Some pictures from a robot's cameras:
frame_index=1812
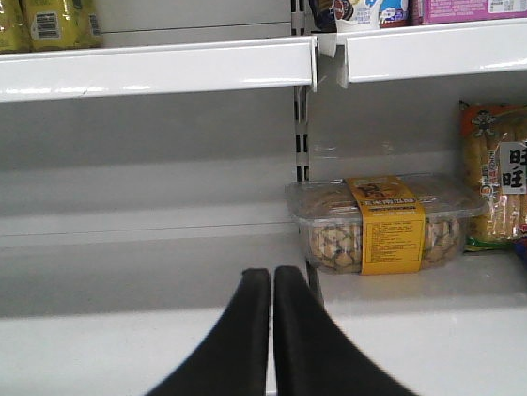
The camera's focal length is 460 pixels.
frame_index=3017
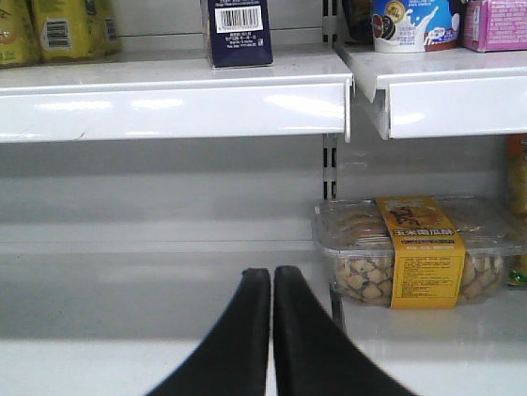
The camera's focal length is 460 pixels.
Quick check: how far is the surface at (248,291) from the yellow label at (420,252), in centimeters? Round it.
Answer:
43
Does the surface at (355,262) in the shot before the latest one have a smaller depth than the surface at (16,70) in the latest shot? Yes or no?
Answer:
No.
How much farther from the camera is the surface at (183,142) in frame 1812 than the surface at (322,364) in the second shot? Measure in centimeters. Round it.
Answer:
62
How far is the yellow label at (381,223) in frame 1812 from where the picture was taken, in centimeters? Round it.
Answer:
55
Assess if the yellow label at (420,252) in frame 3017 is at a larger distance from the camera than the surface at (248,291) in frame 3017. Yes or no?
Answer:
Yes.
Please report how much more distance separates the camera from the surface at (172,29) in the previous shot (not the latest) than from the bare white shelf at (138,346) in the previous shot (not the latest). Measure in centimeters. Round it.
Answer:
14
